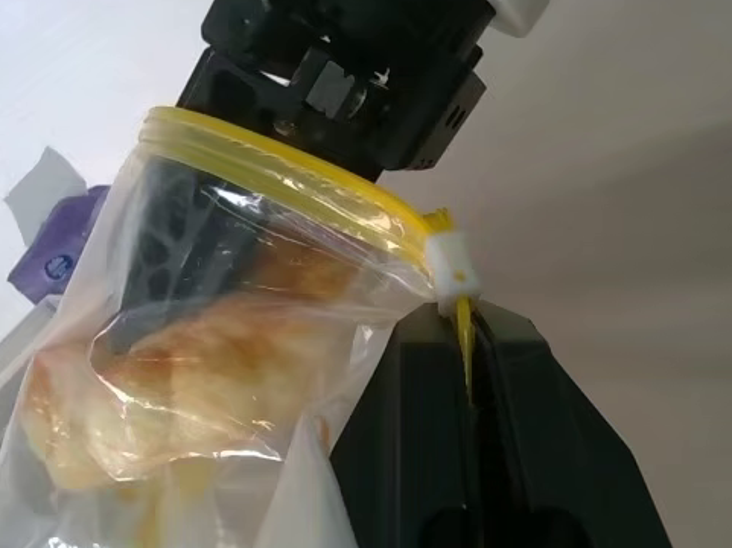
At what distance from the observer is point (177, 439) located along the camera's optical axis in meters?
0.118

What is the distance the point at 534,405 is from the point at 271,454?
0.200 feet

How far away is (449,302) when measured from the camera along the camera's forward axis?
0.090 m

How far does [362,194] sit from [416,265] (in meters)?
0.016

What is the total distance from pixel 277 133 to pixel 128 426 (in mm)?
65

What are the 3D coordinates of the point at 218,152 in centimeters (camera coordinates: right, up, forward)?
(-2.6, 2.2, 11.1)

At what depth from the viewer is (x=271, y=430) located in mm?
114

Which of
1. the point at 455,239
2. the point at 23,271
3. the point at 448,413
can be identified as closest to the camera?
the point at 448,413

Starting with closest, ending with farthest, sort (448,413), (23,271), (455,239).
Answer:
1. (448,413)
2. (455,239)
3. (23,271)

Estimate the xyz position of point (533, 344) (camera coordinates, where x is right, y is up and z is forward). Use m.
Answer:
(0.021, -0.009, 0.076)

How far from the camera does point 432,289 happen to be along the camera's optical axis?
95 mm

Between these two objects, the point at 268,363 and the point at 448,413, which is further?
the point at 268,363

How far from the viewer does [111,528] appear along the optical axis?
0.398 ft

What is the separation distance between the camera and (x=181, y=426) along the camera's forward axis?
0.118 m

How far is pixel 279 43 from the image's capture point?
0.119 metres

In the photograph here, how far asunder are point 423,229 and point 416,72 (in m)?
0.041

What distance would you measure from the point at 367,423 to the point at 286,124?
0.245 feet

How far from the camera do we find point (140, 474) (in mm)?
119

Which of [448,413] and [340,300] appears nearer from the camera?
[448,413]

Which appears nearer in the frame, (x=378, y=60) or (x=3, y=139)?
(x=378, y=60)

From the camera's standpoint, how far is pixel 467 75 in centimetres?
12.6

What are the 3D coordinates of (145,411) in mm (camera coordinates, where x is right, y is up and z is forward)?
(-42, -27, 119)
